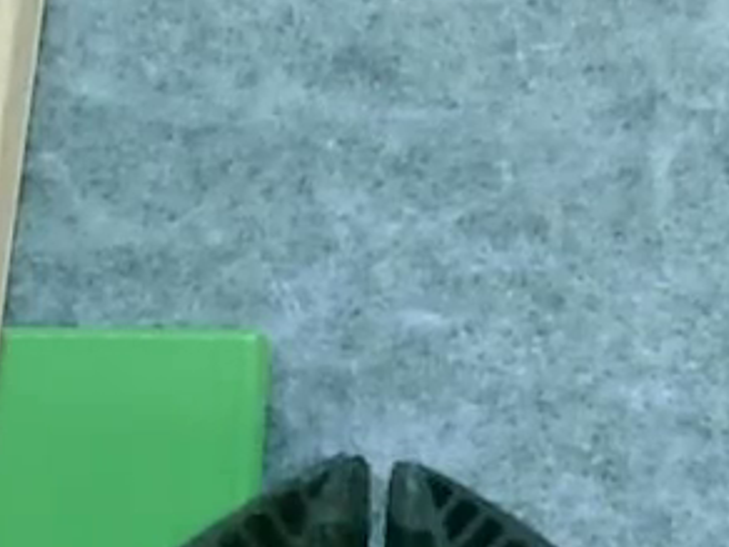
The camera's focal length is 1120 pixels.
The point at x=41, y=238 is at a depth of 17 cm.
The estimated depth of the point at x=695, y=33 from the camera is 17 cm.
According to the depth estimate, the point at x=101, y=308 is 16 cm from the camera.
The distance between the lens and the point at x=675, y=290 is 16 cm.
